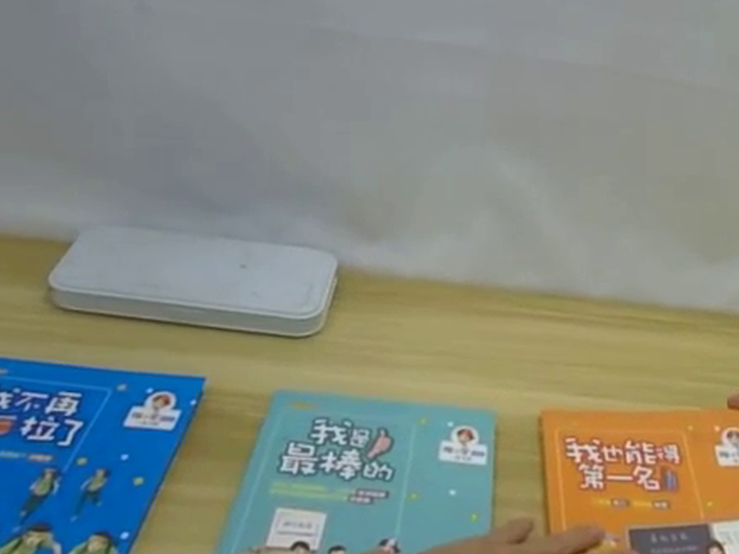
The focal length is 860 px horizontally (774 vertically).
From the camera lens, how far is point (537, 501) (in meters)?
0.56

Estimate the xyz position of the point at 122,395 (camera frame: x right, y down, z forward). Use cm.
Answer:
(-15.9, 8.4, 61.2)

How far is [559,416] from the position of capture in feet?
2.03

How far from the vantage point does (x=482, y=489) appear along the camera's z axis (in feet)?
1.84

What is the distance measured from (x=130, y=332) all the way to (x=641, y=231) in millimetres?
414

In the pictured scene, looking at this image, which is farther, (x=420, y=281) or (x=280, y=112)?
(x=420, y=281)

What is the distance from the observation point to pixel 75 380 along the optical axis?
2.034 ft

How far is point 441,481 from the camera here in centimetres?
56.2

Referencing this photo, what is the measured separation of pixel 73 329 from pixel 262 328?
137 millimetres

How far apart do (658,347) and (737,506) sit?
0.17 meters

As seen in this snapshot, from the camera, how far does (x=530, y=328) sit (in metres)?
0.70

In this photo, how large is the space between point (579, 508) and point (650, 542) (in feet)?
0.16

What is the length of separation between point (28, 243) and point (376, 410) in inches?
13.12

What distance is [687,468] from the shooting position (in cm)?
57.1

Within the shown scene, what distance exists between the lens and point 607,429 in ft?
1.99

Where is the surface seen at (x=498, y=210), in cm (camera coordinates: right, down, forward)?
(10.9, -6.1, 70.7)

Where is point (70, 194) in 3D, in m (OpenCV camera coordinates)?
(-0.232, -0.074, 0.716)

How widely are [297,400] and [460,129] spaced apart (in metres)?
0.26

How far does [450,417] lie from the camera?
60.7 cm
